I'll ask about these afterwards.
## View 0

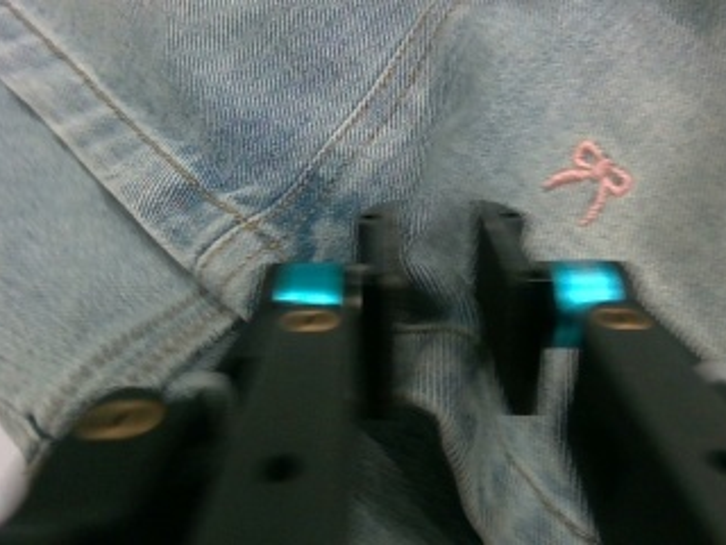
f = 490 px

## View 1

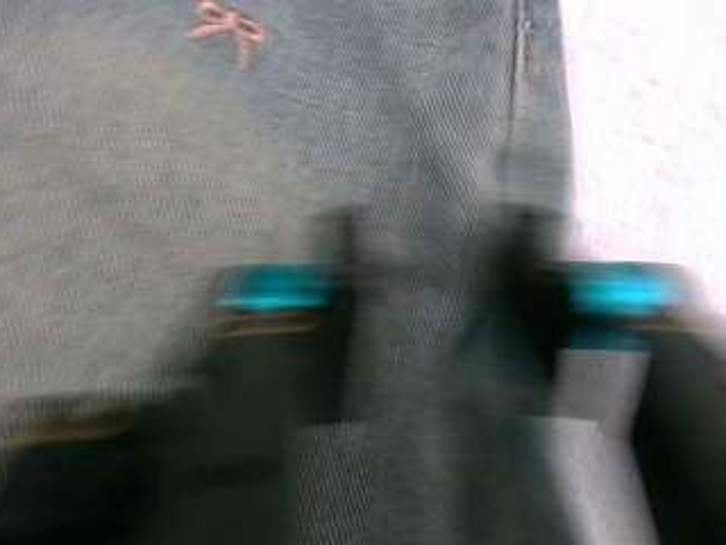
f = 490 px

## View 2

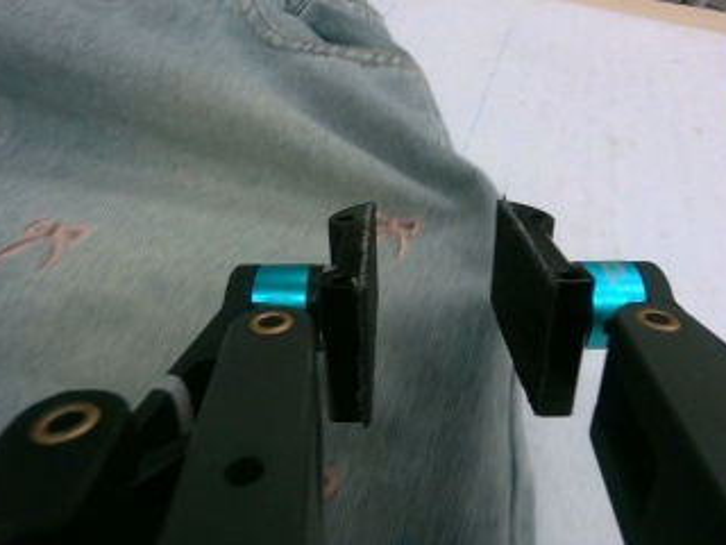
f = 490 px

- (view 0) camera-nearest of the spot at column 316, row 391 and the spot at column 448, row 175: spot at column 316, row 391
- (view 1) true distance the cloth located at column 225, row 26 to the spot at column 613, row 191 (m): 0.12
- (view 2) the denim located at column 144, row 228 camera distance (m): 0.15
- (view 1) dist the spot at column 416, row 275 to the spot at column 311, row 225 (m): 0.03
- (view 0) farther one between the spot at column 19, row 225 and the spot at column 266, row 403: spot at column 19, row 225
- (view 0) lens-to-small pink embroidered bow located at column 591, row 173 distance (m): 0.12
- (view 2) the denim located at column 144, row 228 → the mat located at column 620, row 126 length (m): 0.20
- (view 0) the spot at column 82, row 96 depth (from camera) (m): 0.15
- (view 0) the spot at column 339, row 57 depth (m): 0.14
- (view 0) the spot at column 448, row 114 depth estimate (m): 0.13
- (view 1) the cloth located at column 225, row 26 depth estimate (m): 0.15
